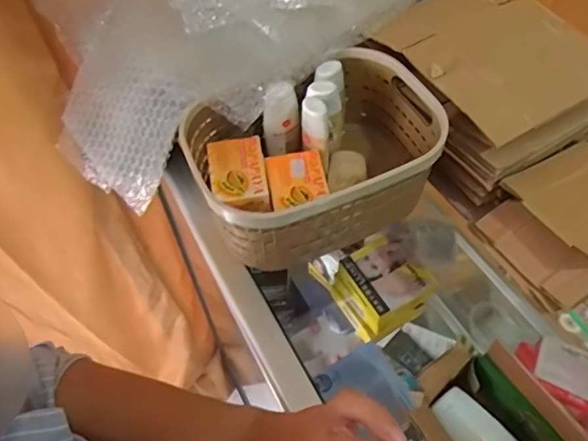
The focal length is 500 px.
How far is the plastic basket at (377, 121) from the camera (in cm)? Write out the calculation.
Opposite edges: (205, 202), (443, 107)
Real size ≈ 24.1 cm
Apparent size = √((443 - 205)² + (202 - 107)²) = 256 px
Distance from the camera = focal length · real size / apparent size = 500 · 24.1 / 256 = 47.1 cm
